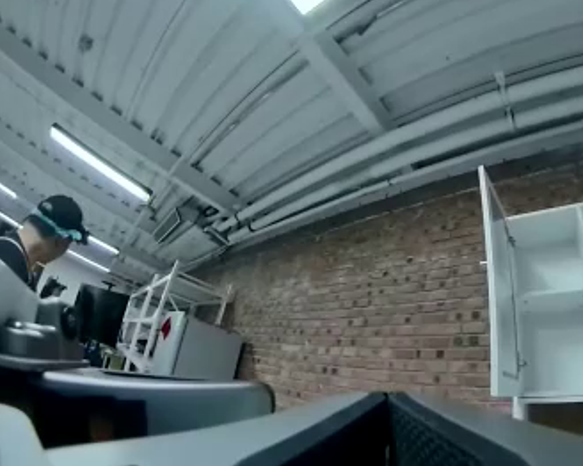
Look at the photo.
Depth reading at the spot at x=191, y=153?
That's 275 cm.

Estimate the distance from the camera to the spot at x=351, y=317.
It's roughly 154 cm from the lens.

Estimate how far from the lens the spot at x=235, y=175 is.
Around 286 cm.

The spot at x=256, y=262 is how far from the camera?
290 cm.

